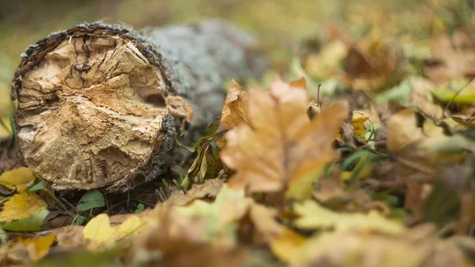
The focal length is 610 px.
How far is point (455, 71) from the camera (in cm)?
61.6
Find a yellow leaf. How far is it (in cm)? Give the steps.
Position in the image: (280, 140)
Edge pixels: (229, 181), (341, 103)
Span in the image = sqrt((341 - 229)^2 + (181 - 103)^2) = 136 px
Physical span: about 8.7 cm
Distance from the camera = focal length * physical span / span in the image = 610 * 8.7 / 136 = 39.0 cm
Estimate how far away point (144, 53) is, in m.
0.495
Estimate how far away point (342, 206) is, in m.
0.398
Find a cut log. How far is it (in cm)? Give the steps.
Position in the image: (121, 98)
Edge pixels: (17, 139), (252, 47)
Span in the image = sqrt((252 - 17)^2 + (139 - 47)^2) = 252 px
Physical span: about 20.6 cm
Distance from the camera = focal length * physical span / span in the image = 610 * 20.6 / 252 = 49.9 cm
